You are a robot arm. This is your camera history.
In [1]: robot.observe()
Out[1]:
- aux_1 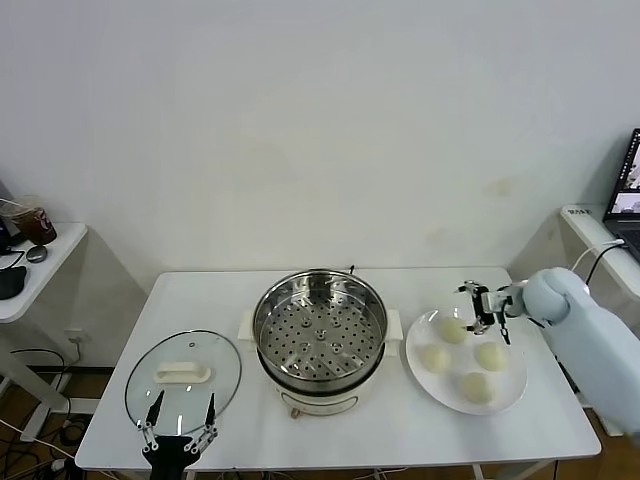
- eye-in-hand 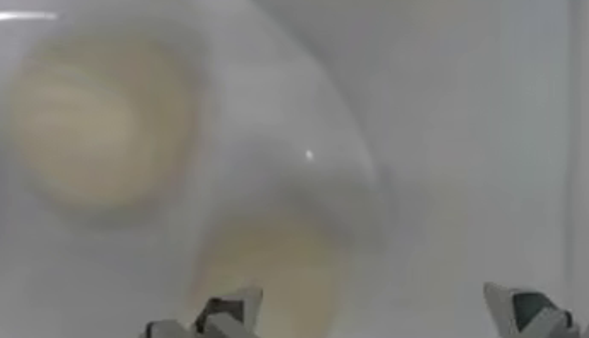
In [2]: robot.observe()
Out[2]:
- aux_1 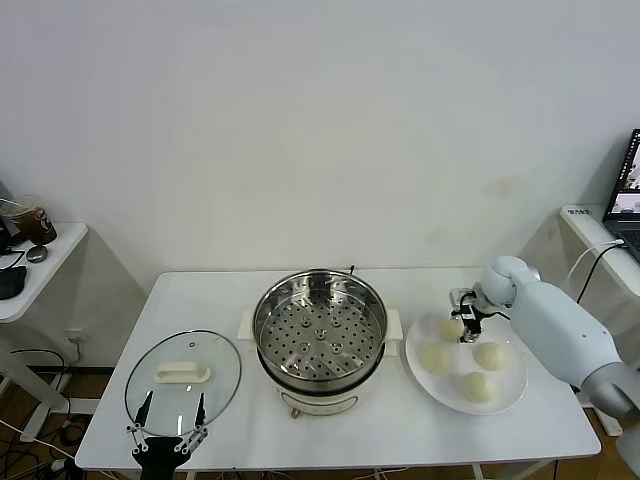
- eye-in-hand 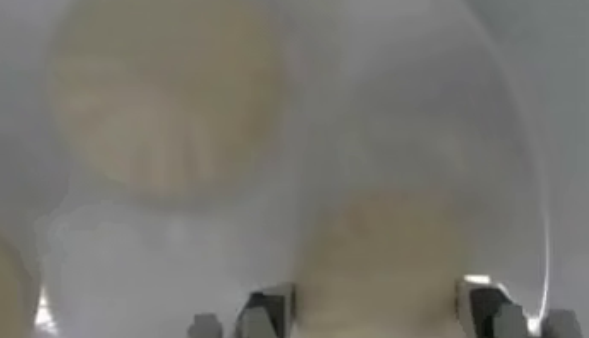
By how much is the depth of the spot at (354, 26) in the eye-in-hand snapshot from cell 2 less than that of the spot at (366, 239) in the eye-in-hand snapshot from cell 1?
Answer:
115 mm.
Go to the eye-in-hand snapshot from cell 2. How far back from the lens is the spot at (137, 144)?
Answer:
247 mm.
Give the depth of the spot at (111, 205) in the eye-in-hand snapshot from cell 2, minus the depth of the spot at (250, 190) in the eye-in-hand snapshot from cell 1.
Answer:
-65 mm.
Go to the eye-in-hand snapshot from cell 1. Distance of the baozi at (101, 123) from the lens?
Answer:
283 mm.
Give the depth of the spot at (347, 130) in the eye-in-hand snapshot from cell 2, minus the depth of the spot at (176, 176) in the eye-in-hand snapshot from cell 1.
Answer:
-45 mm.
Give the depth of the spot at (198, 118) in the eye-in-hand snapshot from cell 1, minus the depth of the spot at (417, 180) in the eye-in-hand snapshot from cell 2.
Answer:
52 mm.
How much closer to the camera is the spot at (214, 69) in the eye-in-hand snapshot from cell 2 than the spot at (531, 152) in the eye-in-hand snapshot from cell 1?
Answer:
197 mm.
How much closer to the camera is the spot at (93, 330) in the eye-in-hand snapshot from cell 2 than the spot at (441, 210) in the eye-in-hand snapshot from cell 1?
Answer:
138 mm.
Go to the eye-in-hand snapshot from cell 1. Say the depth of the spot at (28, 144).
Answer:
268 mm.
